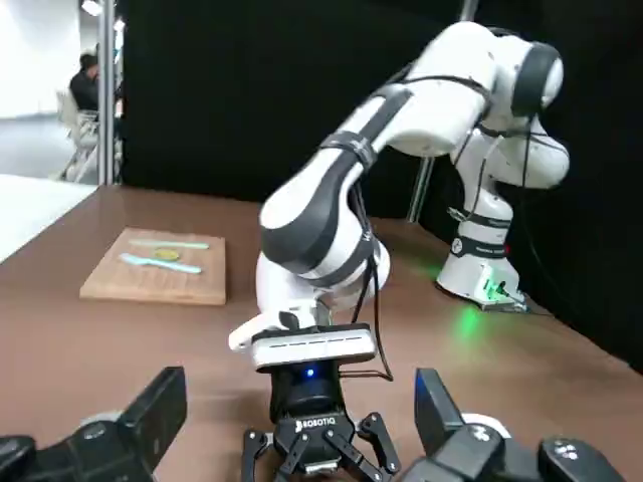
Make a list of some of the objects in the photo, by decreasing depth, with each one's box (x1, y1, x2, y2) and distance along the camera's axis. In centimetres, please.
- yellow round slice: [155, 248, 180, 261], 82.3 cm
- light blue plastic fork: [120, 253, 202, 274], 77.2 cm
- wooden cutting board: [80, 228, 226, 305], 69.5 cm

